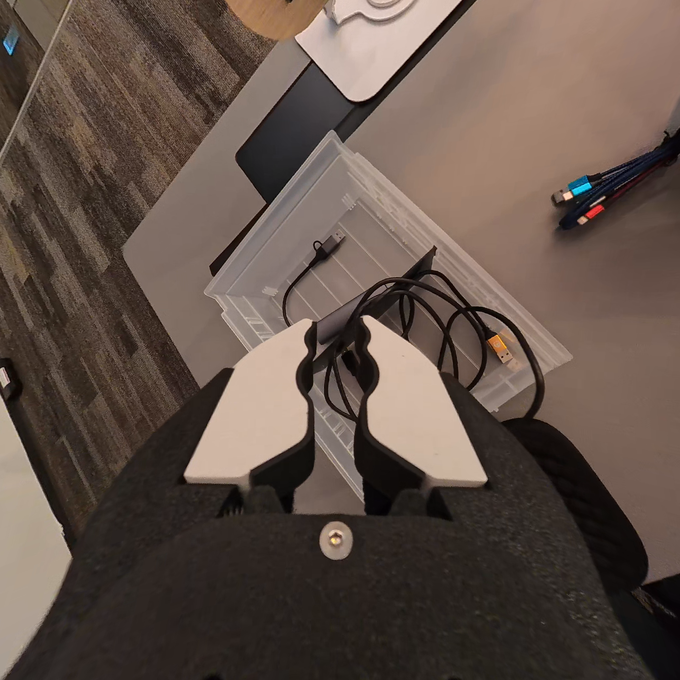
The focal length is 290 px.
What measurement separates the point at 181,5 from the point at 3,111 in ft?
5.330

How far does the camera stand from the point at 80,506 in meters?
1.791

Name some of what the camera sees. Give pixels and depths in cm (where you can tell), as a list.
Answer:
- black cables (466, 310)
- grey hub (333, 322): 36.0 cm
- grey table (515, 129): 30.1 cm
- clear plastic bin (279, 235)
- orange plug (499, 349): 30.6 cm

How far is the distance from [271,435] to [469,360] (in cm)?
30.1

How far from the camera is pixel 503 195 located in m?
0.307

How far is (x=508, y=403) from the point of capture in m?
0.314

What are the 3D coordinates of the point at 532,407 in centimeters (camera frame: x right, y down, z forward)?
(13.6, 4.8, 20.2)

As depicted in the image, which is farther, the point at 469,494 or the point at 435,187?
the point at 435,187

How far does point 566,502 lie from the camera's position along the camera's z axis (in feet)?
0.933

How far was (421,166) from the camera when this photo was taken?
0.334 metres

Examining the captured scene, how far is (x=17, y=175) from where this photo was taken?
188.9cm

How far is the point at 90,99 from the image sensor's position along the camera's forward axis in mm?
1598

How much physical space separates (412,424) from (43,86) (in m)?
2.929

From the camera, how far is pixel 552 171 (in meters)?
0.291

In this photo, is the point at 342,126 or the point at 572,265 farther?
the point at 342,126

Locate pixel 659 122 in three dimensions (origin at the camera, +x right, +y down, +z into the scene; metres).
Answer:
(0.293, -0.199, 0.262)

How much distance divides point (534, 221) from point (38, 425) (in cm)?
285.4

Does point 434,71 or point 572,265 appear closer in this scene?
point 572,265
